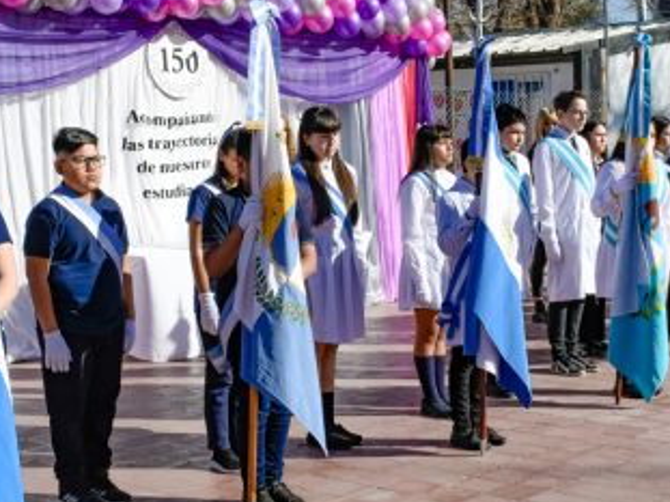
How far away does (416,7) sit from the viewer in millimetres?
12244

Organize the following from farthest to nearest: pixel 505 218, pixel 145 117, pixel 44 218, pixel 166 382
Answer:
1. pixel 145 117
2. pixel 166 382
3. pixel 505 218
4. pixel 44 218

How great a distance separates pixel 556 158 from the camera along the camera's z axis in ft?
28.8

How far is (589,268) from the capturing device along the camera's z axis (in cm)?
891

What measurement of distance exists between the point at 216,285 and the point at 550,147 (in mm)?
3219

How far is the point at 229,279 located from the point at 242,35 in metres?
5.32

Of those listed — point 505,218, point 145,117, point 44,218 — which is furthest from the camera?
point 145,117

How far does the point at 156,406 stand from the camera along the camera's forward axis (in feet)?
26.7

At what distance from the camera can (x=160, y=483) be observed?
20.7 ft

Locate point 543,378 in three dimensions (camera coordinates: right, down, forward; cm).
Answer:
(141, 86, 872)

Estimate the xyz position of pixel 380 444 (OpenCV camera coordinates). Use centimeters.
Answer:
(24, 104, 696)

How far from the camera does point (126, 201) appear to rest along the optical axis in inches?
411

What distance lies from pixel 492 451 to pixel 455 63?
38.9 feet

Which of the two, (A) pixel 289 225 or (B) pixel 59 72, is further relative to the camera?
(B) pixel 59 72

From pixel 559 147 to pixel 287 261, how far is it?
3706mm

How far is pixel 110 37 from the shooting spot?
1008 centimetres

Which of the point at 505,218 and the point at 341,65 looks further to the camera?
the point at 341,65

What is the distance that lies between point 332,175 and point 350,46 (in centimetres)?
523

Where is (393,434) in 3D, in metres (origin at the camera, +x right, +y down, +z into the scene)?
(0.32, 1.01, 7.20)

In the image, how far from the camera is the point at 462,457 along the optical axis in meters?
6.64

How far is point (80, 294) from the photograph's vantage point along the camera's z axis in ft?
18.0

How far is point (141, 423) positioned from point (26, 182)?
2955 mm

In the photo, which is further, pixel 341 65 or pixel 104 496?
pixel 341 65
